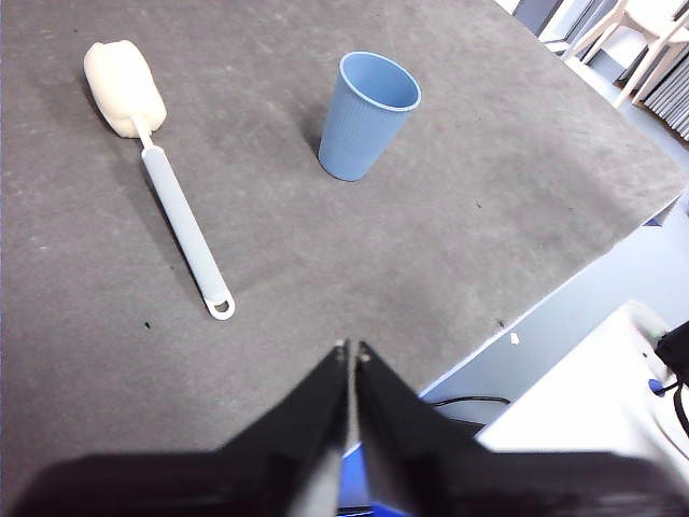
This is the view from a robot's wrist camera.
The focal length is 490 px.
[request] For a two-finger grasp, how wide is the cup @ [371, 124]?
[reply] about 69mm
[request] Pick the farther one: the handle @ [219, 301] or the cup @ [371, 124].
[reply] the cup
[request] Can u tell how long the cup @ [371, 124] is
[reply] about 123mm
